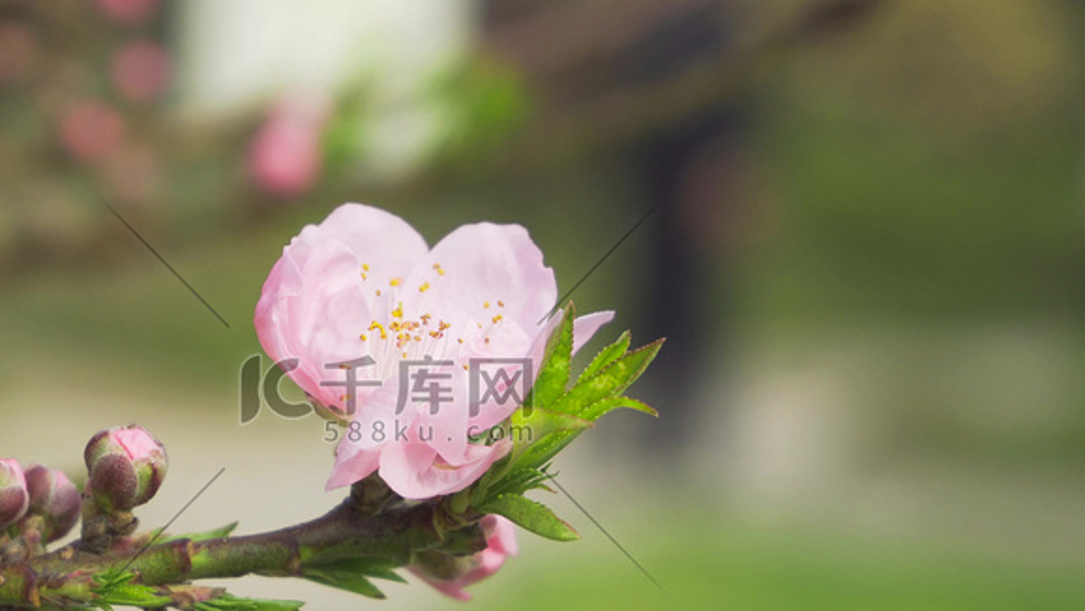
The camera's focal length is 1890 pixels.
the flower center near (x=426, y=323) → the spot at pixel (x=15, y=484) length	0.05 meters
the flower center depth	0.20 meters
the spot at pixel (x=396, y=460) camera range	0.17 meters
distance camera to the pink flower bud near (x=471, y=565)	0.18 meters
